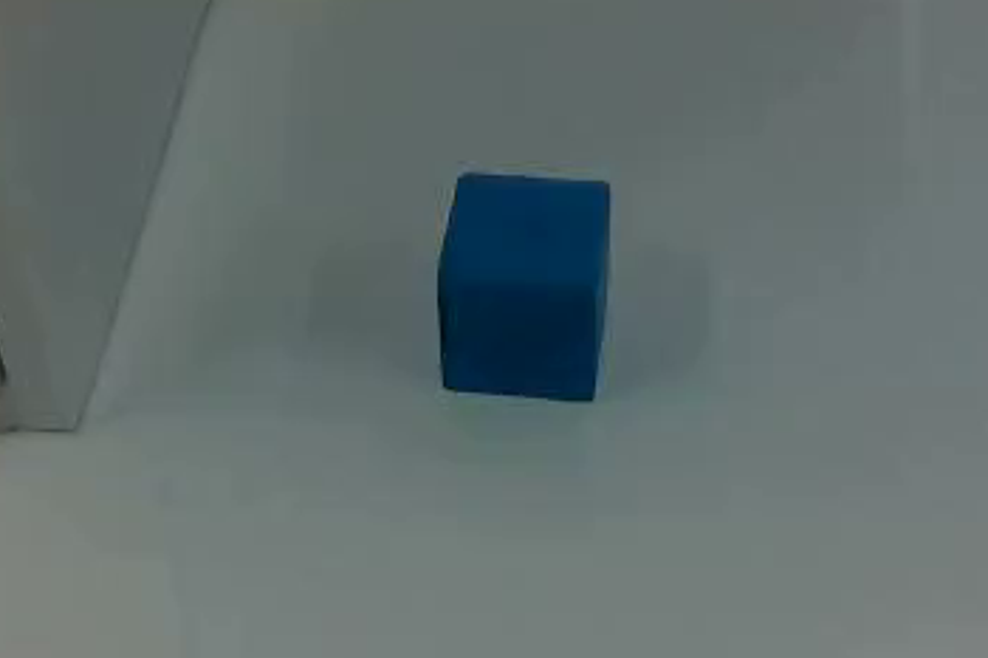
What's the blue block's width?
Answer:
50 mm
The blue block is how far from the camera?
Answer:
506 mm
